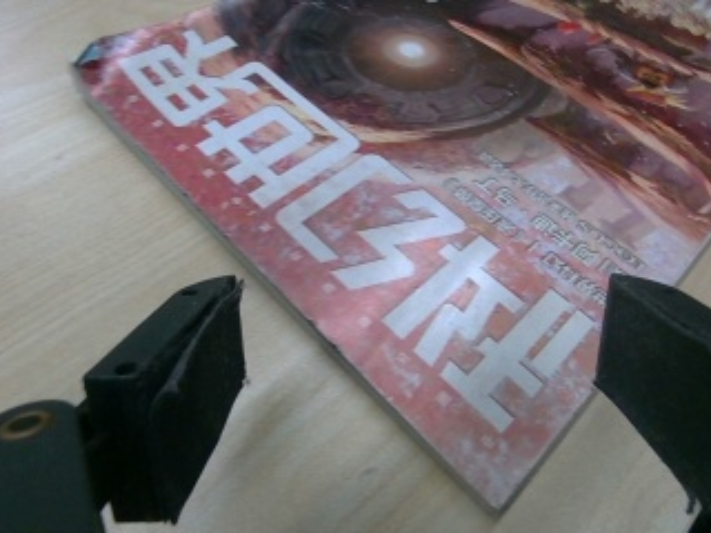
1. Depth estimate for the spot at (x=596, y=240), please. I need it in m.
0.139
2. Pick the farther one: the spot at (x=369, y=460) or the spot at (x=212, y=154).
spot at (x=212, y=154)
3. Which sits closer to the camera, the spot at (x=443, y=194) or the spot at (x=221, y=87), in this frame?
spot at (x=443, y=194)
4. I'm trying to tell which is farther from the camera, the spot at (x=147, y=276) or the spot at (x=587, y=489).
spot at (x=147, y=276)
